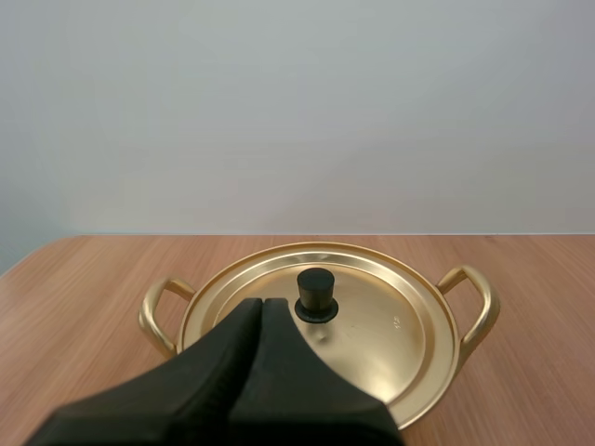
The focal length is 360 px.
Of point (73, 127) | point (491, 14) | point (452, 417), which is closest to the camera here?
point (452, 417)

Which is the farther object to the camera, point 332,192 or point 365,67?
point 332,192

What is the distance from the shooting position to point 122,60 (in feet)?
1.157

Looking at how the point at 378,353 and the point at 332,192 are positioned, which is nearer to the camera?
the point at 378,353

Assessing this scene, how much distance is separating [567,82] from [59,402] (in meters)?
0.515

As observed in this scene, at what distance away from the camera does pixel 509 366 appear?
27.0 centimetres

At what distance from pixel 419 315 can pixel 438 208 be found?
8.96 inches

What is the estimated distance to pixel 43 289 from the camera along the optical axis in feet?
1.211

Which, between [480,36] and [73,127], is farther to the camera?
[73,127]

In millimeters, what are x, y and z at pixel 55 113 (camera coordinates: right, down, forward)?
(-266, -116, 383)

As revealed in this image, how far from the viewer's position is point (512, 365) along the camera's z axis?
271 millimetres

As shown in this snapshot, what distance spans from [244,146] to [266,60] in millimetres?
92

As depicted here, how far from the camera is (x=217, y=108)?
37.4 centimetres

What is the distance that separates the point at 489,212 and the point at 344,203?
0.566 feet

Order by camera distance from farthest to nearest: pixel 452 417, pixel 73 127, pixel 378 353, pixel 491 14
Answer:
1. pixel 73 127
2. pixel 491 14
3. pixel 452 417
4. pixel 378 353

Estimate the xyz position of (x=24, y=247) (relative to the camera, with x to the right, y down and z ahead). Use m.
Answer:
(-0.374, 0.034, 0.479)

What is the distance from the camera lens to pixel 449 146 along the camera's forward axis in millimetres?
387

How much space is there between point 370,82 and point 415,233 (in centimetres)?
19.0

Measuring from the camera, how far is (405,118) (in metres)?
0.372

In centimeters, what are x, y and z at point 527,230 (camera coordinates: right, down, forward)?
(27.2, 1.1, 43.7)

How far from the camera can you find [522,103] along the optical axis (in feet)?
1.181

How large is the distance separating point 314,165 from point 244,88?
110mm

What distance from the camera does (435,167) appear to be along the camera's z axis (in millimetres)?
400
